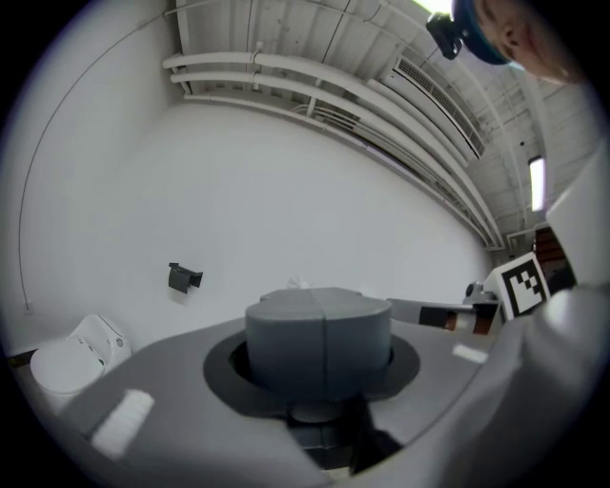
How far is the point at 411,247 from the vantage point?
1.188 meters

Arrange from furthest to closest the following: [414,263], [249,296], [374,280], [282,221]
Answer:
1. [414,263]
2. [374,280]
3. [282,221]
4. [249,296]

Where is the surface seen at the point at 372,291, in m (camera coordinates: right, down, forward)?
(0.484, 0.369, 1.003)

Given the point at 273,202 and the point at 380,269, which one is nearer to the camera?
the point at 273,202

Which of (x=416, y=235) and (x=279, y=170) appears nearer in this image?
(x=279, y=170)

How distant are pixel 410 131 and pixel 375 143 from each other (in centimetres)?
38.3

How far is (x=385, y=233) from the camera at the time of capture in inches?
44.17

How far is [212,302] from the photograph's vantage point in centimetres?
72.1

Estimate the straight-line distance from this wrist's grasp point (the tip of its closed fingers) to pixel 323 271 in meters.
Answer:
0.837

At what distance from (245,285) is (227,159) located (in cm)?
88.8

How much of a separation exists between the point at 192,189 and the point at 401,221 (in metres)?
1.722

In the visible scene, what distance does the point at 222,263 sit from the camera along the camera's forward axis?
30.52 inches

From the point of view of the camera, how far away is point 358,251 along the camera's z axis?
102.4 cm

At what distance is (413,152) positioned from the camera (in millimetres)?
1110

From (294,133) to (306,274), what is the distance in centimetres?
115.8

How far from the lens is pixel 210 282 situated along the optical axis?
0.737m

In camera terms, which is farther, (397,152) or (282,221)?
(397,152)

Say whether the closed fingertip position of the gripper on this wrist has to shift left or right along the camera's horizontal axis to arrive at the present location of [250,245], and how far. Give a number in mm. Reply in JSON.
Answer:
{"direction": "left", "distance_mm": 360}

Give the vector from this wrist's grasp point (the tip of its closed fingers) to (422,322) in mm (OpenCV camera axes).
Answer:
(110, 29, 3)

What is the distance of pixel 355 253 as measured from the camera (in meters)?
1.015

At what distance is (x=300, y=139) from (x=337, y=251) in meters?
0.980

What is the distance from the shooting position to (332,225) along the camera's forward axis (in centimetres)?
99.9

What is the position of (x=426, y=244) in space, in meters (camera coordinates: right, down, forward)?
(1.256, 0.021, 1.271)

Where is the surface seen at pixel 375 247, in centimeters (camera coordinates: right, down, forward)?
(52.6, 3.8, 106.9)

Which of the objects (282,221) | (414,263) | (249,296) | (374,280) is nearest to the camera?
(249,296)

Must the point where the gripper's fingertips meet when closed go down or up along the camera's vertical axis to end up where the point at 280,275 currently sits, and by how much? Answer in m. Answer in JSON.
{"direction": "down", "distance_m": 0.152}

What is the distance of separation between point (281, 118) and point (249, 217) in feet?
3.334
